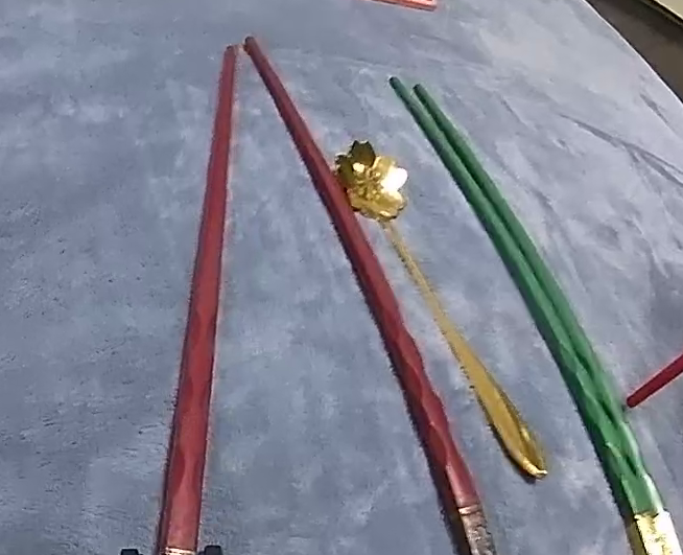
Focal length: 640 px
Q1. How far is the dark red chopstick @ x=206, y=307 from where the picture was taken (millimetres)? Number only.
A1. 160

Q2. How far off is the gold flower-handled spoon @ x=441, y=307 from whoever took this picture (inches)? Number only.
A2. 7.7

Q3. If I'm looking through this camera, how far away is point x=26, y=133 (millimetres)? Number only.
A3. 180

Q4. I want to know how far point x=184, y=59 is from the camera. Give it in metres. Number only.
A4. 0.236

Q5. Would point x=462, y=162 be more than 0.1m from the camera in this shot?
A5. yes

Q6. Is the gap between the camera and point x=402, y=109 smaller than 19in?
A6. yes

